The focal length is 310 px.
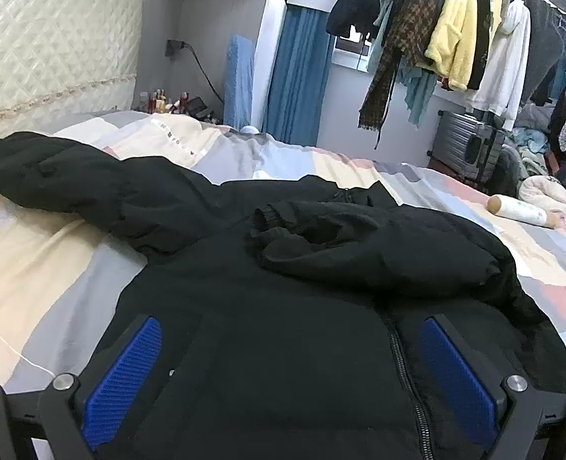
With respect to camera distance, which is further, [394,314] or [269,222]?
[269,222]

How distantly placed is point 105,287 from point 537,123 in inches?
95.32

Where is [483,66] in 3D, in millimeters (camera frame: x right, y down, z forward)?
(883, -725, 1012)

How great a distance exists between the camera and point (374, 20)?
4.636ft

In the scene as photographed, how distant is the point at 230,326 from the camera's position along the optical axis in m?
0.275

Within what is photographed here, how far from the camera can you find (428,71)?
149.4 centimetres

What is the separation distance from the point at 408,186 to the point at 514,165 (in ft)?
4.889

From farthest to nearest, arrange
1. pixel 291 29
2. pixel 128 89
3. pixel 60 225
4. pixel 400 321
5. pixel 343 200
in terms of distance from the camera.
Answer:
pixel 291 29
pixel 128 89
pixel 343 200
pixel 60 225
pixel 400 321

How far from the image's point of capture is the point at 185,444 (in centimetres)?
16.3

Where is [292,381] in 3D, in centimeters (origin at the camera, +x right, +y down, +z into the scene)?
(0.7, 12.1, 22.6)

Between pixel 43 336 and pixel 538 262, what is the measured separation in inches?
38.78

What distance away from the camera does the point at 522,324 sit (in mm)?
342

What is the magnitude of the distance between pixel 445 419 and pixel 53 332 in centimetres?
36.8

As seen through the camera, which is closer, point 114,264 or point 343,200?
point 114,264

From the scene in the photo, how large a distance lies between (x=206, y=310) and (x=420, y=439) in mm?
226

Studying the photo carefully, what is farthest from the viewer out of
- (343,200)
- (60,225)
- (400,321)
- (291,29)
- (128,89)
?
(291,29)

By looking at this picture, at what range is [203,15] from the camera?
1.188m

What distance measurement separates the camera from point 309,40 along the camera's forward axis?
6.018 ft

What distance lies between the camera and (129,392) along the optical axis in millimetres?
80

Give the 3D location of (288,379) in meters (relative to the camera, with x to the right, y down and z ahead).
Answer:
(0.004, 0.120, 0.227)

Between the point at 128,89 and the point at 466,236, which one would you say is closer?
the point at 466,236

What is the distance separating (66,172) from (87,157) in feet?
0.159

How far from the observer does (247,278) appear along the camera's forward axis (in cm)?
33.8
